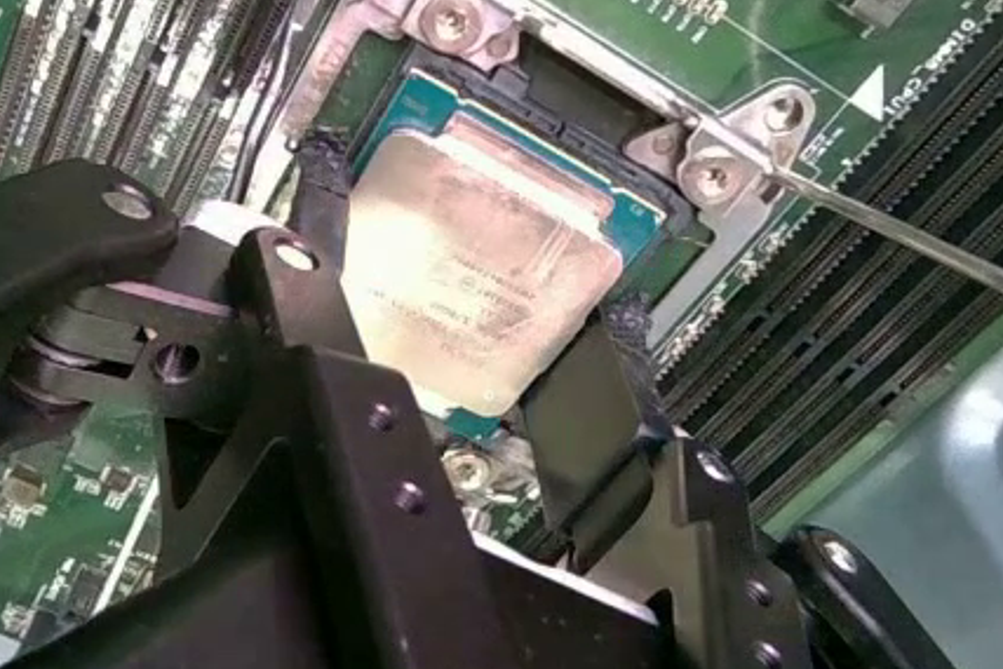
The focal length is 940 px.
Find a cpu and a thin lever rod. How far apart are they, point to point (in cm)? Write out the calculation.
Cpu: at (470, 261), depth: about 14.4 cm
Thin lever rod: at (952, 261), depth: about 10.7 cm
Gap in the image plane: about 5.3 cm
Depth gap = 14.4 - 10.7 = 3.7 cm
Distance = sqrt(gap in the image plane^2 + depth gap^2) = sqrt(5.3^2 + 3.7^2) = 6.5 cm
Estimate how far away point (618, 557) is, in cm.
11.4
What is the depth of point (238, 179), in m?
0.149
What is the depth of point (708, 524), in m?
0.102
